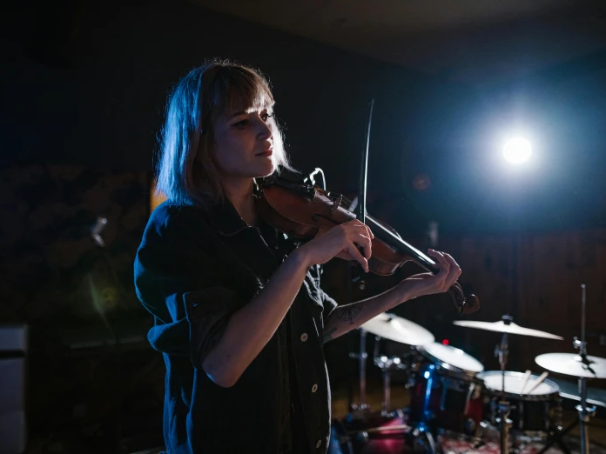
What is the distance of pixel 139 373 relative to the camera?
402 cm

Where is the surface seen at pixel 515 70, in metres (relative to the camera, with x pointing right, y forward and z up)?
(2.53, 5.34, 1.86)

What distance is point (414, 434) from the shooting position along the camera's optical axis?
314 cm

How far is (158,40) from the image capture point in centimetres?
401

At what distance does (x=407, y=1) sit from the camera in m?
4.02

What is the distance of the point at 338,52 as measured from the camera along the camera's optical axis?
5.01 meters

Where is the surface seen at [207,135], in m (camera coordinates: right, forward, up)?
(-0.25, 1.18, 0.24)

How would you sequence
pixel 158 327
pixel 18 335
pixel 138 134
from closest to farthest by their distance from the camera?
pixel 158 327 → pixel 18 335 → pixel 138 134

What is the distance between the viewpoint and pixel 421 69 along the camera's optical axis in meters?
5.53

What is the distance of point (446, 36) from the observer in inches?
183

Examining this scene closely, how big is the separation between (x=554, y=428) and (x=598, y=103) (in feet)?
11.4

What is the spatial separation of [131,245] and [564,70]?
503 centimetres

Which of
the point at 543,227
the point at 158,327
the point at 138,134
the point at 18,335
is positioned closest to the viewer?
the point at 158,327

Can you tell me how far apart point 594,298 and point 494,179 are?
1.79 meters

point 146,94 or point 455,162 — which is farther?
point 455,162

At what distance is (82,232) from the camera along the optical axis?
378 cm

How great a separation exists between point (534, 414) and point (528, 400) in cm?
16

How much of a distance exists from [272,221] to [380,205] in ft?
13.7

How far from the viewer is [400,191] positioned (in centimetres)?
554

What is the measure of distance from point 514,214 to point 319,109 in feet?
8.38

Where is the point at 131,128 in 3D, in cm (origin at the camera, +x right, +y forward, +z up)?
(-149, 393, 86)

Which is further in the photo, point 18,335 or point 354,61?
point 354,61

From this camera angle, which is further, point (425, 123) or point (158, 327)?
point (425, 123)
